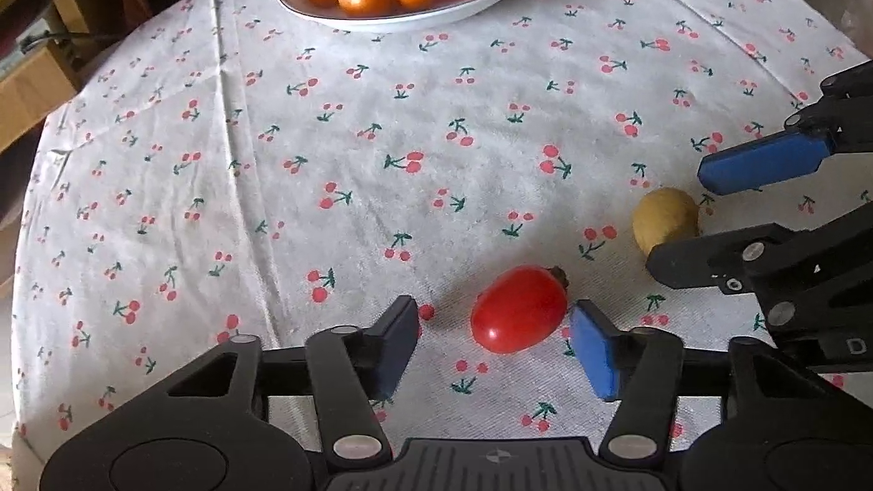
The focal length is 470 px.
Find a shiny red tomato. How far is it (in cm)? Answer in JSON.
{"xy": [524, 305], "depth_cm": 14.8}
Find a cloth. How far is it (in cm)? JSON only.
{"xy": [257, 170], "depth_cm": 21.0}
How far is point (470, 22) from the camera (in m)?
0.265
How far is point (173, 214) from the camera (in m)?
0.196
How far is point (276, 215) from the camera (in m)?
0.195
